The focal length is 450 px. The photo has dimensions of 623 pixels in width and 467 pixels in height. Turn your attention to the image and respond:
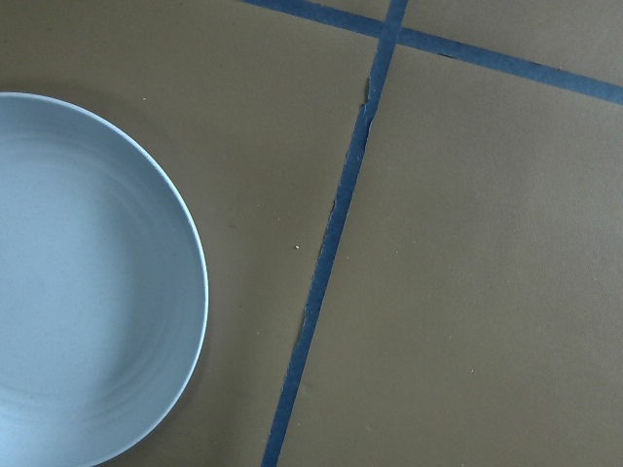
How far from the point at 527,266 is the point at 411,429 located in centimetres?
12.9

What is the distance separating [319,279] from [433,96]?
0.435 ft

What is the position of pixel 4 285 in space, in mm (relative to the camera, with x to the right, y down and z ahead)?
(-195, 34, 284)

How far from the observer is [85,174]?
276mm

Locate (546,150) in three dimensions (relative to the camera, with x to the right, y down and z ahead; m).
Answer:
(0.143, -0.050, 0.275)

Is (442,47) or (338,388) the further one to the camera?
(338,388)

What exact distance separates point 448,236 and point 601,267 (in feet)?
0.321

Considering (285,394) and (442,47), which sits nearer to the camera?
(442,47)

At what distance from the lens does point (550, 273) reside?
0.927 ft

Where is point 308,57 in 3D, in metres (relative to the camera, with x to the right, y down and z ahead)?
(-0.003, -0.106, 0.273)

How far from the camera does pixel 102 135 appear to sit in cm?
26.3

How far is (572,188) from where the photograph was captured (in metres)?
0.277

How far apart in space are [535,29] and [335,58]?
0.397ft

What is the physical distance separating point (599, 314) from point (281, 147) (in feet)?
0.743

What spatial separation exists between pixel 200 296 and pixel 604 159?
261 millimetres

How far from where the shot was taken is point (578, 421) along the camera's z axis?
0.954ft

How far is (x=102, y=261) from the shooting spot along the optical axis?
0.926ft

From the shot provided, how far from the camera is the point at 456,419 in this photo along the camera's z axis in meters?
0.292

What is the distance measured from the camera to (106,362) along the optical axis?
11.32 inches

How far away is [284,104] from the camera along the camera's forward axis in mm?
276
